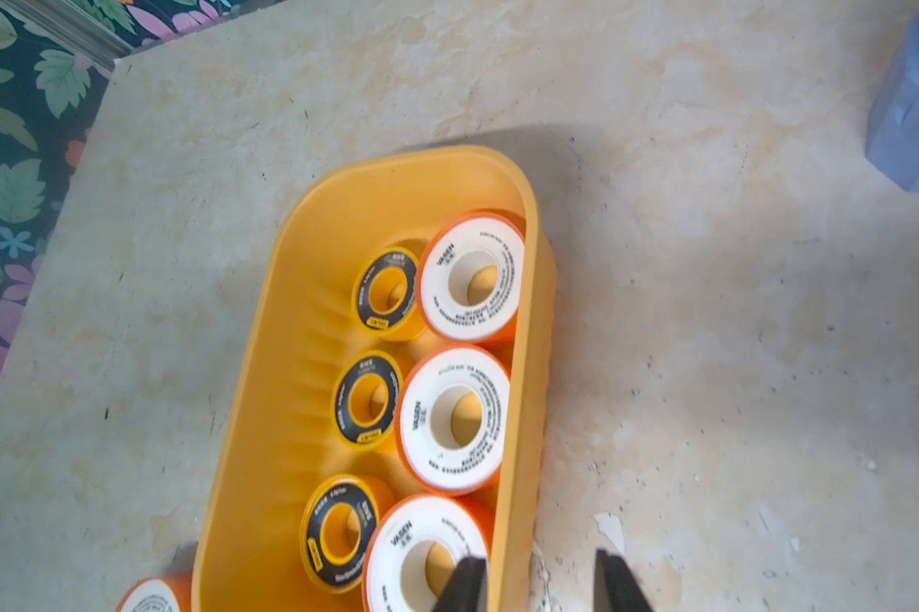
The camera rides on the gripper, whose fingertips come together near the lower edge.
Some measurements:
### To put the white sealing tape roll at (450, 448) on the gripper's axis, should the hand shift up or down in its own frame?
down

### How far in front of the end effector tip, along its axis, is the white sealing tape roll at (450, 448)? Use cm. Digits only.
11.6

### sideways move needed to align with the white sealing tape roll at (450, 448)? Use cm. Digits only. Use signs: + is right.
-3.7

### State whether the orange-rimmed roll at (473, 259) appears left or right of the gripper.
left

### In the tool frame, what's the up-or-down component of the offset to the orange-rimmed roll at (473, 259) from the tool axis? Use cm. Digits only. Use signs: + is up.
0.8

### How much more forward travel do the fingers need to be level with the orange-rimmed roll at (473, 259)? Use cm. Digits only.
17.5

